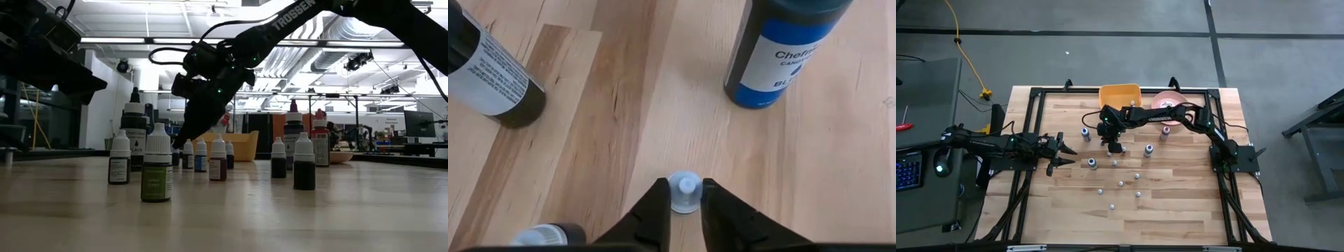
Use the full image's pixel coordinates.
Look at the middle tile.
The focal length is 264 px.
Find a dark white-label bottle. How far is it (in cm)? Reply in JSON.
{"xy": [467, 57], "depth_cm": 10.5}
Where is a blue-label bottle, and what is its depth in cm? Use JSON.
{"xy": [780, 54], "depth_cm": 10.5}
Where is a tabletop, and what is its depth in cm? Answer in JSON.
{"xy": [853, 175], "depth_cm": 14.0}
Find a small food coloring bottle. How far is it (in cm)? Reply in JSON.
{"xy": [684, 192], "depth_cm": 9.7}
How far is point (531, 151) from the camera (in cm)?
15.5
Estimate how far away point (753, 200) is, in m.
0.139
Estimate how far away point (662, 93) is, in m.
0.161
